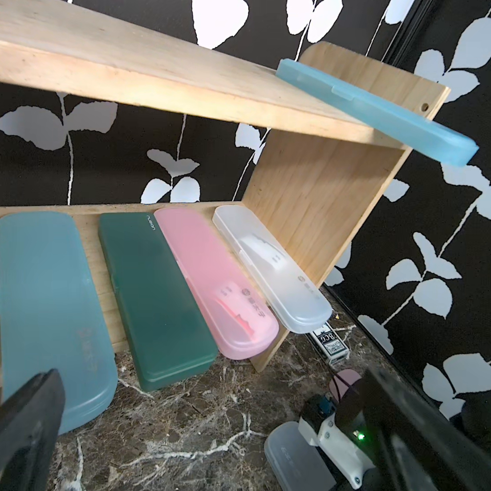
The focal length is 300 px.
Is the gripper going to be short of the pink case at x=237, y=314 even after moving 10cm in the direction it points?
yes
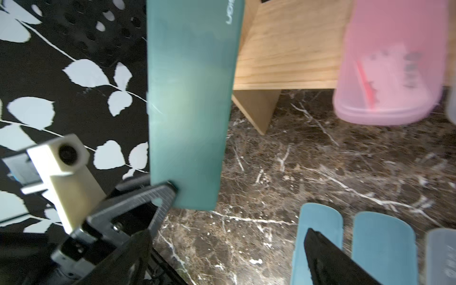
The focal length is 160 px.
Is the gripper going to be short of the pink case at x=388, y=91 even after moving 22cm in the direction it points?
no
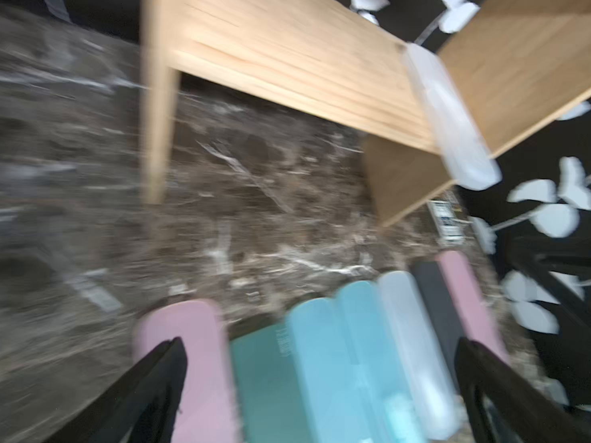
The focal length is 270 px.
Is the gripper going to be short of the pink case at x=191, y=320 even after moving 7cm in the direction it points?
yes
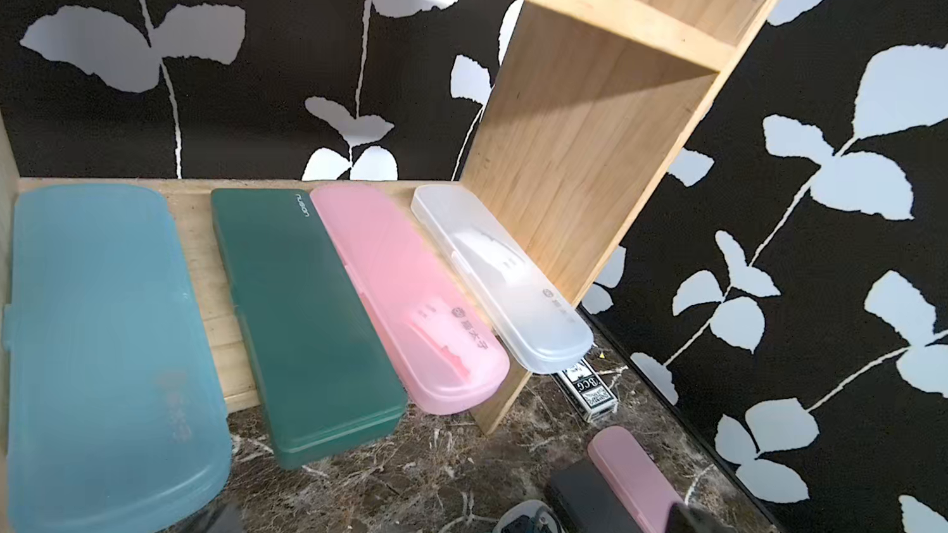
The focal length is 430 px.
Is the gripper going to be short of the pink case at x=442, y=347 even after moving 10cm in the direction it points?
yes
